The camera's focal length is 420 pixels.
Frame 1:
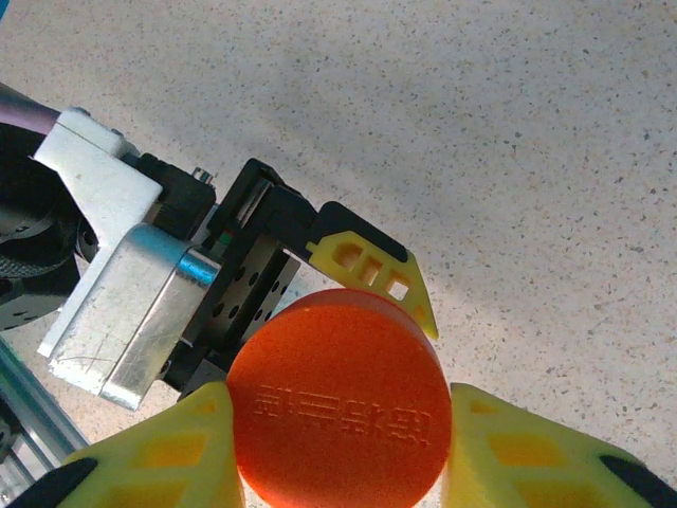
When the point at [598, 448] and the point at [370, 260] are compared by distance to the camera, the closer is the point at [598, 448].
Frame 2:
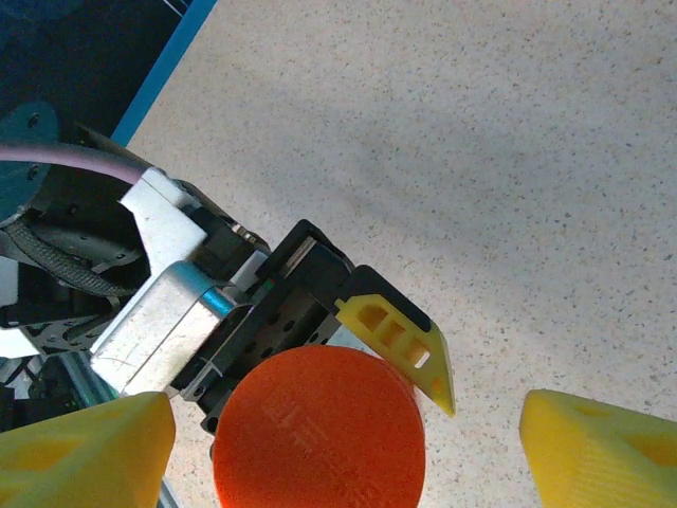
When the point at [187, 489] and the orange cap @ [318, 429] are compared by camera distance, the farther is the point at [187, 489].
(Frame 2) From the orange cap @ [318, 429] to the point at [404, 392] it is 0.022 m.
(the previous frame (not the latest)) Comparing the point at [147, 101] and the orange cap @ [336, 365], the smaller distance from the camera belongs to the orange cap @ [336, 365].
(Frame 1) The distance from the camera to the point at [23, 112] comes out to 0.104 m.
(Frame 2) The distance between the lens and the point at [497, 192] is 0.361 m.
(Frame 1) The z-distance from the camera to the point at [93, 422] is 0.415 m.
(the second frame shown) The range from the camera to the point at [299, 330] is 0.204 m.
